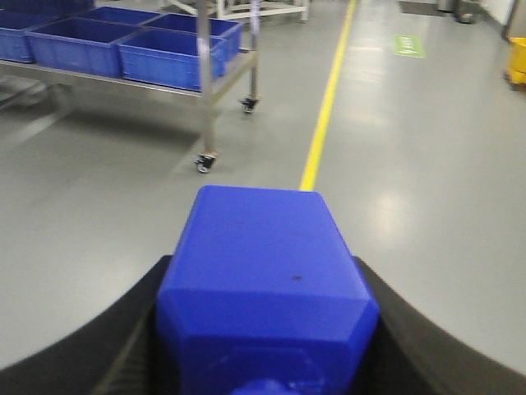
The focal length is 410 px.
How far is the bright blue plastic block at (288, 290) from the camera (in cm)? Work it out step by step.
Real span ≈ 4.5 cm
Opposite edges: (160, 290), (368, 290)
Span in the image = 368 - 160 = 208 px
Distance = focal length * real span / span in the image = 410 * 4.5 / 208 = 8.9 cm
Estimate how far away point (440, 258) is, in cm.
156.2
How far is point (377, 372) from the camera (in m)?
0.08
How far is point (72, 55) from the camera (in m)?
1.87
